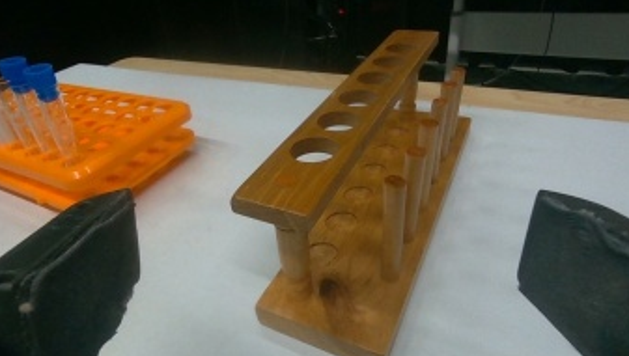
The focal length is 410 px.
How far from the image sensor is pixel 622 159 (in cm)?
31.0

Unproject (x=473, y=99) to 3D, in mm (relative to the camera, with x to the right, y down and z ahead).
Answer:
(172, -85, 455)

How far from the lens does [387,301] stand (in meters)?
0.200

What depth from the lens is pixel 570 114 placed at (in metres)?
0.412

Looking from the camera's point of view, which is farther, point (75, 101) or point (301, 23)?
point (301, 23)

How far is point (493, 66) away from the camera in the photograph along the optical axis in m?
2.049

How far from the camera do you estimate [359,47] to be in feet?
7.115

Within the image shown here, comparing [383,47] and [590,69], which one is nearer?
[383,47]

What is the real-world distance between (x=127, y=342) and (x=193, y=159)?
18.5cm

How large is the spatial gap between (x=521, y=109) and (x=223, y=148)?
0.305m

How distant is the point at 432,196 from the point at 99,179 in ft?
0.743

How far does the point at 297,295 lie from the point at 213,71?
48.5cm

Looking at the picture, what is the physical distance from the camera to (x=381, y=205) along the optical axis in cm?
26.2

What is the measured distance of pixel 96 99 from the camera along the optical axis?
369mm

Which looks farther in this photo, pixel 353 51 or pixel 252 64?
pixel 353 51

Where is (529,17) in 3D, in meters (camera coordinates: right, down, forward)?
(0.756, -0.568, 1.490)

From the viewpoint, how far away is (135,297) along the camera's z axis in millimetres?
230
